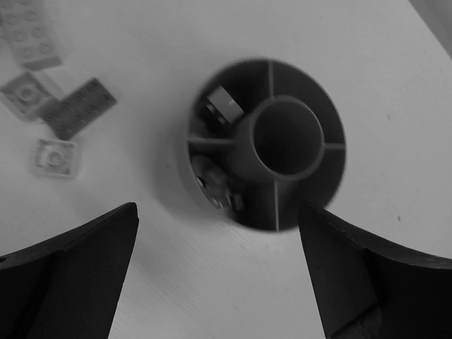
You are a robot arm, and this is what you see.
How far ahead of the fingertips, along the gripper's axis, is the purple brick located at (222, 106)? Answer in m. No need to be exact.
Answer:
0.13
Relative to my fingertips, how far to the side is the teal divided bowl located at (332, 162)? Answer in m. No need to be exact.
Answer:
0.10 right
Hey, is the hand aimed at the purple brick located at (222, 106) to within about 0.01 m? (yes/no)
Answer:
No
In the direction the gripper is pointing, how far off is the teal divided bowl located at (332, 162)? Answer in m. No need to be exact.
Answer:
0.09
